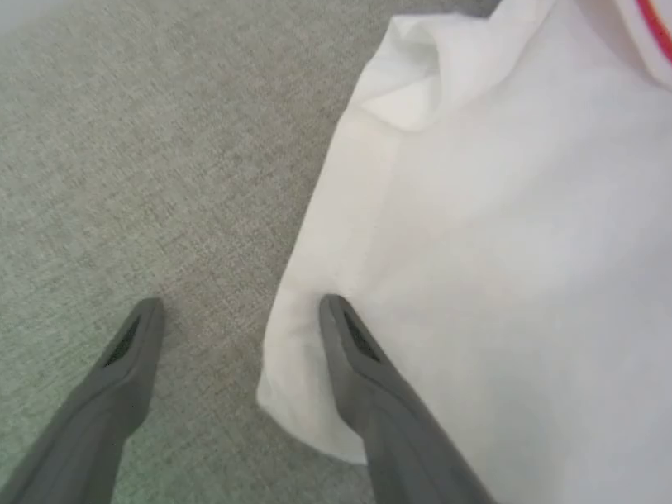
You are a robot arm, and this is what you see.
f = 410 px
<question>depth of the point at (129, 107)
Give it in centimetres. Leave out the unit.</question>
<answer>11.6</answer>
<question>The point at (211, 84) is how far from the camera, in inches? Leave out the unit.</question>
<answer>4.9</answer>
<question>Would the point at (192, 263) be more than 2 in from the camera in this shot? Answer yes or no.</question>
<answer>Yes</answer>
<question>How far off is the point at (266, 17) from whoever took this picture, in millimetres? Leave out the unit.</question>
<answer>137</answer>
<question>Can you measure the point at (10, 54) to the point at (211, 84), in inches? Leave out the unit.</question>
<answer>2.8</answer>
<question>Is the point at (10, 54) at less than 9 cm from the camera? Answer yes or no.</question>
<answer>No</answer>
